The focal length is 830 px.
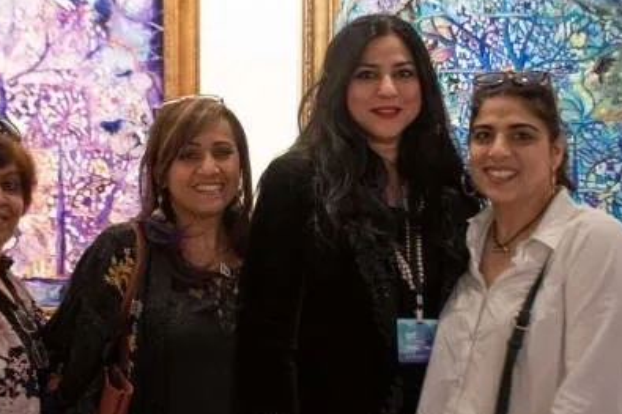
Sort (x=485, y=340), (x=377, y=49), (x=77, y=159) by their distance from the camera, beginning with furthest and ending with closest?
(x=77, y=159) > (x=377, y=49) > (x=485, y=340)

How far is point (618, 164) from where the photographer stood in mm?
2558

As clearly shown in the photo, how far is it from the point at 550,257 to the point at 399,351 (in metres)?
0.35

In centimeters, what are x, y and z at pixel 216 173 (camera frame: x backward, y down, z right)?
(-171, -7, -20)

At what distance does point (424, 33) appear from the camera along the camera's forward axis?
2536mm

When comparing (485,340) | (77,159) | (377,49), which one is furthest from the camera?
(77,159)

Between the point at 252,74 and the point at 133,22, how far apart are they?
0.39 metres

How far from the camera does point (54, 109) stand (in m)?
2.52

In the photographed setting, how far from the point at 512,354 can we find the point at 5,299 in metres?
0.96

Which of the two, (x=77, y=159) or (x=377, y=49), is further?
(x=77, y=159)

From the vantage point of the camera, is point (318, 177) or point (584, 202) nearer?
point (318, 177)

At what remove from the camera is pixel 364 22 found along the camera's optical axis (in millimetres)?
1693

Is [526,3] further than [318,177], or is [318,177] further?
[526,3]

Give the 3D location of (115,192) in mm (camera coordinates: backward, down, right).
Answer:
(-2550, -44, -604)

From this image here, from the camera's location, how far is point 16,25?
8.22 feet

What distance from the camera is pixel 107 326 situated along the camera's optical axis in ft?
5.31

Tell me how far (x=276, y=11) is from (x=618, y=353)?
5.20 ft

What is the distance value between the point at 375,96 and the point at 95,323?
0.71m

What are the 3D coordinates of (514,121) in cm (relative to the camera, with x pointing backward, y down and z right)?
(-148, -15, 36)

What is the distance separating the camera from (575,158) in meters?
2.57

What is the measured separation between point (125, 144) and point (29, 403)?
46.2 inches

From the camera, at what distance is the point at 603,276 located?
1.35 metres

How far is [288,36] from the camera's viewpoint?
255cm
